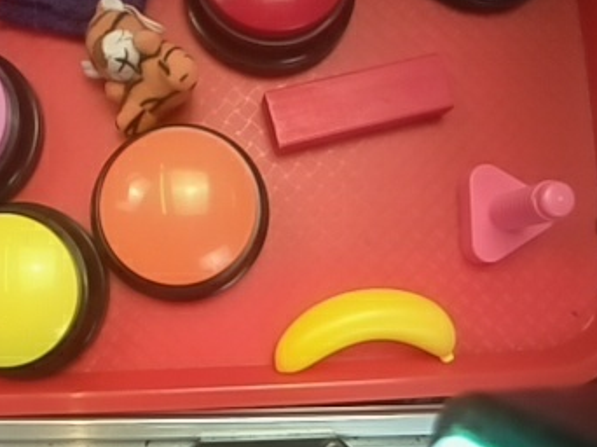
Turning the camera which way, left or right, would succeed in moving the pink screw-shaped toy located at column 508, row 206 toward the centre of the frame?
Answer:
right
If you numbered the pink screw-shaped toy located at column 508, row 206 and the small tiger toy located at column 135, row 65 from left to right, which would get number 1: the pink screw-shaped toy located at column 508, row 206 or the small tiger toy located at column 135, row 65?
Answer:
the small tiger toy
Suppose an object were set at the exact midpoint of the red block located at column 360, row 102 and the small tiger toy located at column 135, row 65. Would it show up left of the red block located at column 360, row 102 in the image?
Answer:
yes
